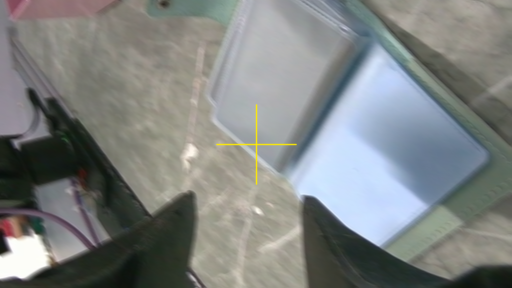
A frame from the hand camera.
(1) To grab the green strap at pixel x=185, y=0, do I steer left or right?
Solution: left
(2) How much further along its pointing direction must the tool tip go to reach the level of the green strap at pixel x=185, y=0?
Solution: 12.0 centimeters
